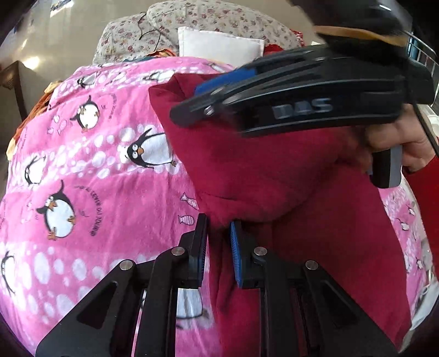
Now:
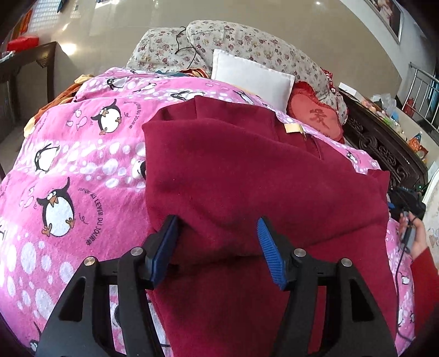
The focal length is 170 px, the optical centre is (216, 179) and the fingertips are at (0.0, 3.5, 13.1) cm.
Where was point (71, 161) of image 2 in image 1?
[60, 165]
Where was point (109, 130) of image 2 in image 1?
[90, 125]
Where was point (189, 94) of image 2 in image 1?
[160, 74]
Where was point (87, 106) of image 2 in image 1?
[64, 109]
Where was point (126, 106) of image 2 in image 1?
[101, 99]
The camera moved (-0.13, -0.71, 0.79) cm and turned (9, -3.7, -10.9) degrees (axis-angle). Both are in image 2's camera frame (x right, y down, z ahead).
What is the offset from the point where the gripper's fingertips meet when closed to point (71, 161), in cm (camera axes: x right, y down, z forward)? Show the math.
Match in image 1: (60, 165)
Lens distortion: too large to triangulate
Depth by eye ≈ 13.9 cm
Right of the camera ≈ -16.5 cm
Down from the camera ≈ -2.1 cm
Offset = (right, down, depth) − fingertips = (-16.5, -2.1, 13.9) − (0.0, 3.5, 13.1) = (-16.5, -5.6, 0.8) cm
Would the fingertips close on that exact spot? no
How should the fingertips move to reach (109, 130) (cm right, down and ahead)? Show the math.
Match in image 1: (90, 125)
Lens distortion: too large to triangulate
Depth by eye ≈ 16.4 cm
Right of the camera ≈ -12.6 cm
Down from the camera ≈ -5.8 cm
Offset = (right, down, depth) − fingertips = (-12.6, -5.8, 16.4) − (0.0, 3.5, 13.1) = (-12.6, -9.3, 3.3) cm
Would the fingertips close on that exact spot? no
